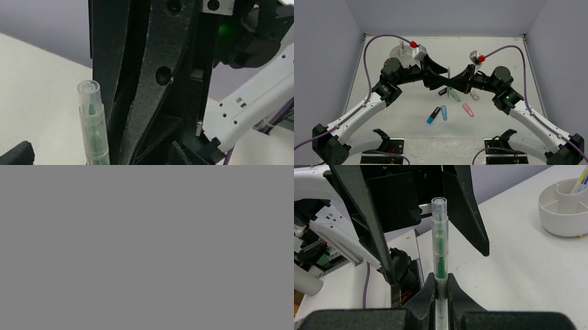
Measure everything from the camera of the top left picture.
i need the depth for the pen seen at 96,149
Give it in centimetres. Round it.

14

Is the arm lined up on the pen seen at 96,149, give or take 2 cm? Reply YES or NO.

YES.

